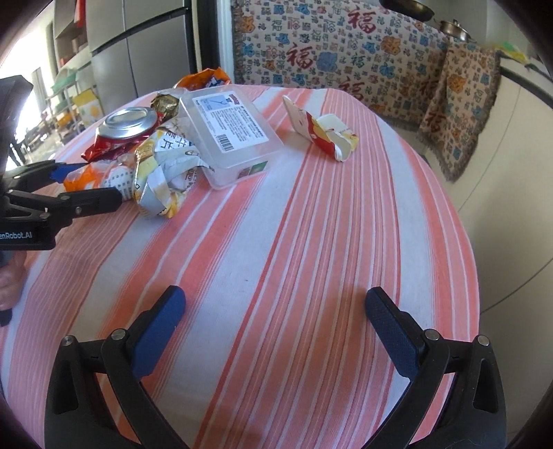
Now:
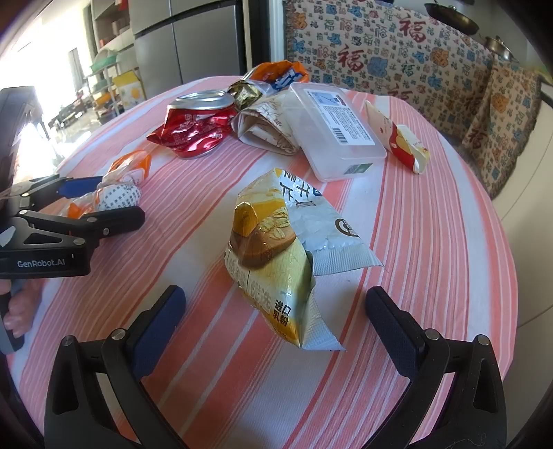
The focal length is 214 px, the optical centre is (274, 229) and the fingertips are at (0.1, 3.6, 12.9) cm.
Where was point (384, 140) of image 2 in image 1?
[304, 132]
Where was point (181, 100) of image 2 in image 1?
[105, 126]
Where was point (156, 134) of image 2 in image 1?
[86, 155]
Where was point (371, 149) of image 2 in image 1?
[263, 147]
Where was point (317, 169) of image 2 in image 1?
[213, 177]
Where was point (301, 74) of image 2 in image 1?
[223, 81]
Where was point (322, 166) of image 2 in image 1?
[216, 175]
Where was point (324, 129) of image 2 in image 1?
[207, 139]
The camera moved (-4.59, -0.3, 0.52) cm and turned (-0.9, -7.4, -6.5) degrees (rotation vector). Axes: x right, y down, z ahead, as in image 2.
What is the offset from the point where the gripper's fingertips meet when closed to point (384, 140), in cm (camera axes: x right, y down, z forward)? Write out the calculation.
In image 1: (304, 132)
Lens distortion: too large to triangulate
Depth ≈ 18.7 cm
Right of the camera ≈ 11.4 cm
Down from the camera ≈ -9.3 cm
From the fingertips = (right, down, depth) − fingertips = (11.4, -9.3, 18.7) − (0.1, 3.6, 12.9) = (11.3, -12.9, 5.8) cm
Between the fingers? no
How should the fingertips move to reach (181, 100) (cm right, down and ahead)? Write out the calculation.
In image 1: (105, 126)
Lens distortion: too large to triangulate
Depth ≈ 15.6 cm
Right of the camera ≈ -8.4 cm
Down from the camera ≈ -11.8 cm
From the fingertips = (right, down, depth) − fingertips = (-8.4, -11.8, 15.6) − (0.1, 3.6, 12.9) = (-8.5, -15.4, 2.7) cm
Between the fingers? no
